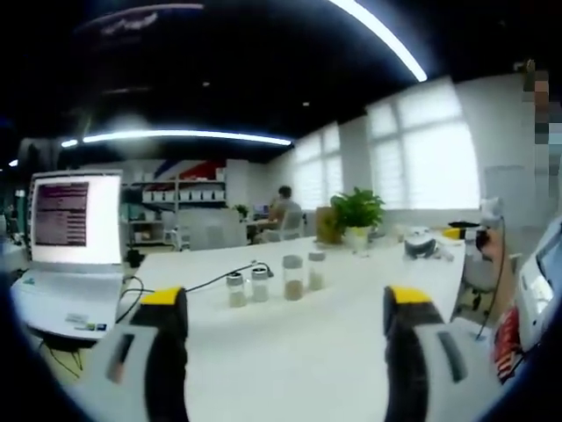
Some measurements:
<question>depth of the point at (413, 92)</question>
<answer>1.79 m</answer>
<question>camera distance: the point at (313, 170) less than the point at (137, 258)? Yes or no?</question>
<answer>No</answer>
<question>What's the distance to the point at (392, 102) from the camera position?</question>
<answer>2.14 m</answer>
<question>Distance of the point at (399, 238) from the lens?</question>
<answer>1.08 m</answer>
